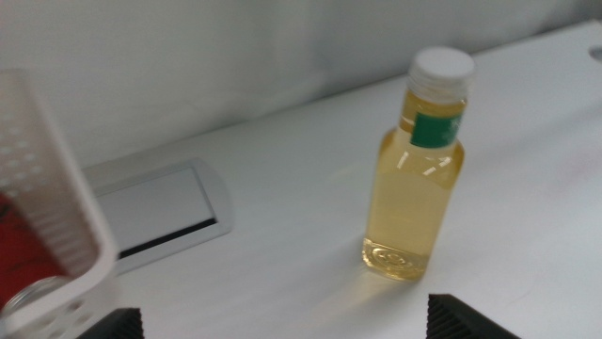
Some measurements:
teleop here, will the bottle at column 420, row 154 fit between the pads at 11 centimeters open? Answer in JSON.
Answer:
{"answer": true}
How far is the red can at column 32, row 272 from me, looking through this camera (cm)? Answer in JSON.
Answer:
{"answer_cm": 32.2}
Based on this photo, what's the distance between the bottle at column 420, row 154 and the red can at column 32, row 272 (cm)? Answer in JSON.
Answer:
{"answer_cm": 29.6}
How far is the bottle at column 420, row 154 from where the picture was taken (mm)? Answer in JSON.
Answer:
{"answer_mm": 279}
